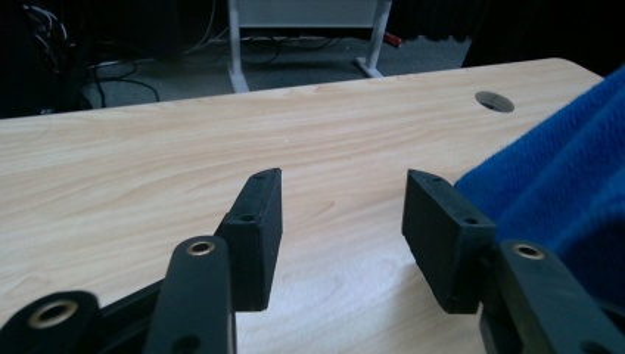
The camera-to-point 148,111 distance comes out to 314mm.
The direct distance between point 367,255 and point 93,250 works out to 184mm.
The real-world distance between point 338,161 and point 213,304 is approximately 247mm.
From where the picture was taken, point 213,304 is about 54mm away.
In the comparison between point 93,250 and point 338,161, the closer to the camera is point 93,250.
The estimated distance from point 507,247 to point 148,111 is 330mm.
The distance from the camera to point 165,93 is 1410mm.
